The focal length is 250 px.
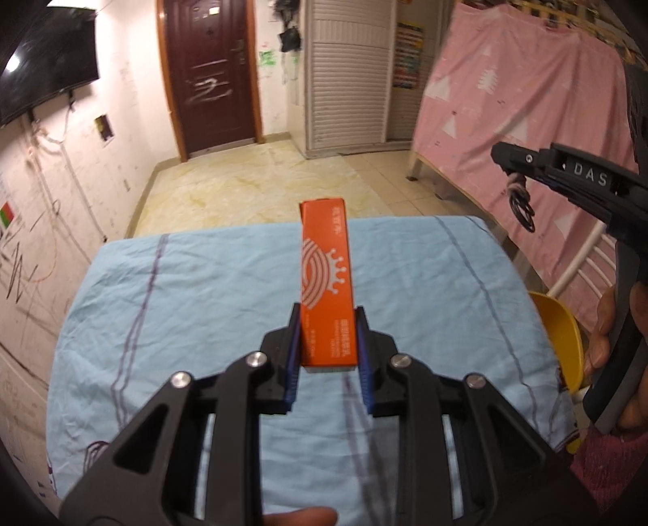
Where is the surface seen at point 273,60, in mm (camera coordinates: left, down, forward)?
(503, -1821, 1761)

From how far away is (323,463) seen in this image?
127mm

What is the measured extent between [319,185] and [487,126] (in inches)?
47.96

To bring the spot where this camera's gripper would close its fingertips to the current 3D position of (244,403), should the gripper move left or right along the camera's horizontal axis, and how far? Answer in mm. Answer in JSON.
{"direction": "left", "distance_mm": 22}

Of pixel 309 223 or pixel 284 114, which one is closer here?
pixel 309 223

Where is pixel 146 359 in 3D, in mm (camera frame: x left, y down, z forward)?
(167, 96, 170)

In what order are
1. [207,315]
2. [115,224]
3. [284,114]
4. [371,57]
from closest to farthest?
[207,315]
[115,224]
[371,57]
[284,114]

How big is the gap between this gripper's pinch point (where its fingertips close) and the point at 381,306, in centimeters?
10.8

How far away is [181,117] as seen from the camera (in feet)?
6.059

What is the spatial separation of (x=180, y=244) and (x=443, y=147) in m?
1.645

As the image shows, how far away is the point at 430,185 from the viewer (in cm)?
183.4

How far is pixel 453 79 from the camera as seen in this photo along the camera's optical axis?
1146mm

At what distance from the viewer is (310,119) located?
1.799 m

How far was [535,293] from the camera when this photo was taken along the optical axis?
1.172 ft

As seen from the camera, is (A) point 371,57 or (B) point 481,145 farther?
(A) point 371,57

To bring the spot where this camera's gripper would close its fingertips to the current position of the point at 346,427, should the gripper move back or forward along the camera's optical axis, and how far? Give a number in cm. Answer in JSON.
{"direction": "forward", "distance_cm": 1.9}

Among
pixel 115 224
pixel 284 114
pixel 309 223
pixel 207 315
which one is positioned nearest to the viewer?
pixel 309 223

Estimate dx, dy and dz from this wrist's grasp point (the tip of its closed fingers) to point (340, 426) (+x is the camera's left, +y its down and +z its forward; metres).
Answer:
(-0.010, 0.089, 0.020)

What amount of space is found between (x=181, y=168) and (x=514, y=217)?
270.5cm

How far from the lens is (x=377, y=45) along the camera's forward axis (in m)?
1.452

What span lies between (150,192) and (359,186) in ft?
5.937

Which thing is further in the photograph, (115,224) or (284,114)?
(284,114)

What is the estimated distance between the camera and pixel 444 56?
44.24 inches

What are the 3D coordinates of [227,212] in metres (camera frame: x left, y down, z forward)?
(0.667, -0.286, 1.547)

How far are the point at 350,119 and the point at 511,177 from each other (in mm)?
2088

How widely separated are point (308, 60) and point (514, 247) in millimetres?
1907

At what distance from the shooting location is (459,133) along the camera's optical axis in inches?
49.66
